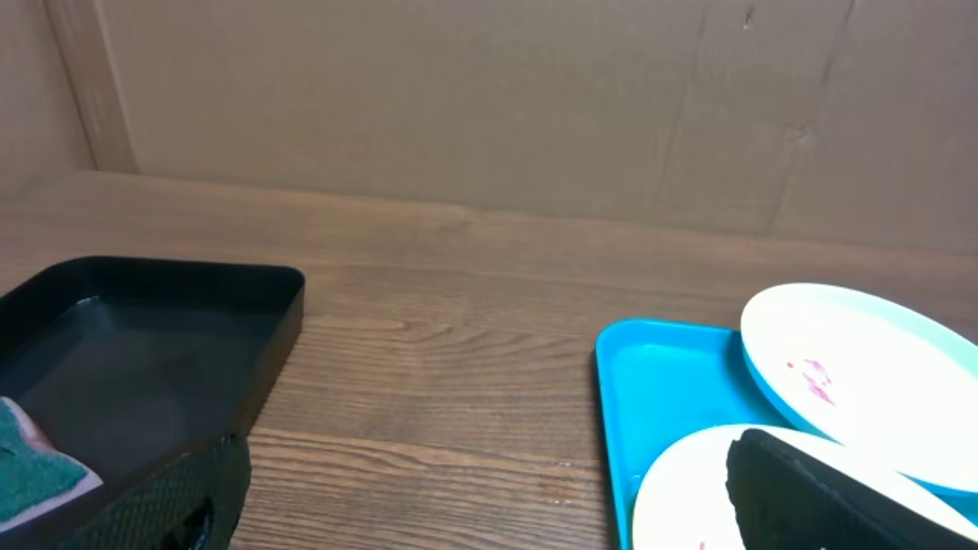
1. Are the gripper fingertips closer than 6.3 inches to the sponge at (46, 478)? True or false?
False.
